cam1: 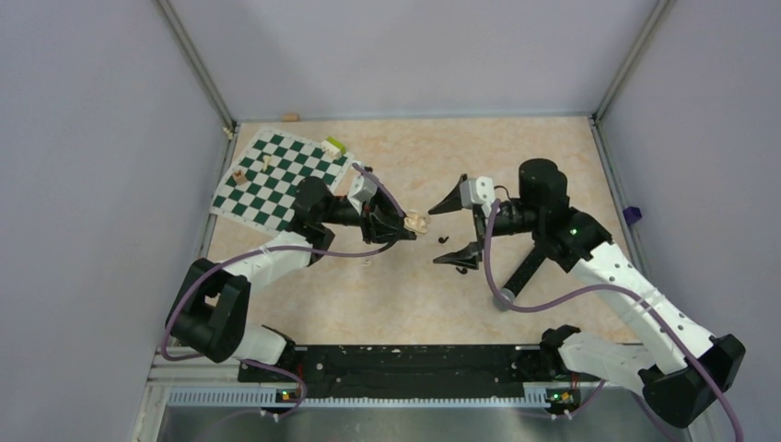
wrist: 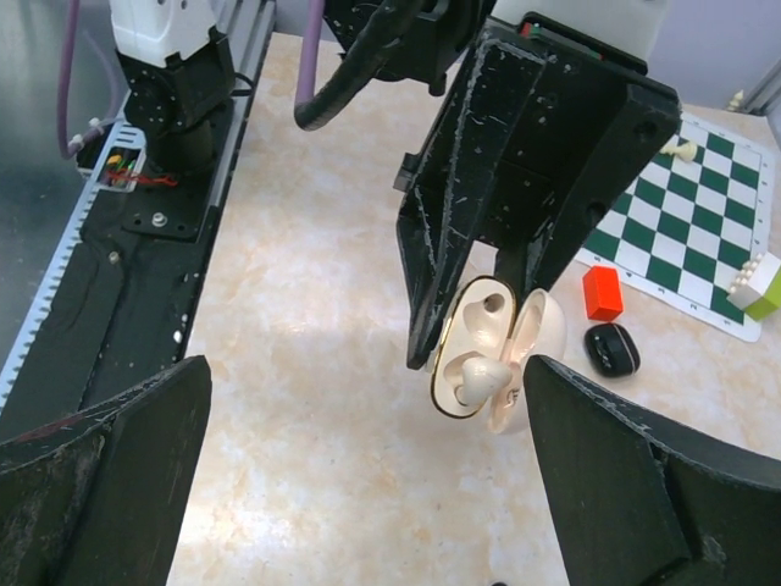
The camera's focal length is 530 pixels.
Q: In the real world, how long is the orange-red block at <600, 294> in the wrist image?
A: about 5.6 centimetres
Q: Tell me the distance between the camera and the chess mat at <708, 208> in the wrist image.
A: about 63.5 centimetres
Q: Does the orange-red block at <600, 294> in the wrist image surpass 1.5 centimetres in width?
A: yes
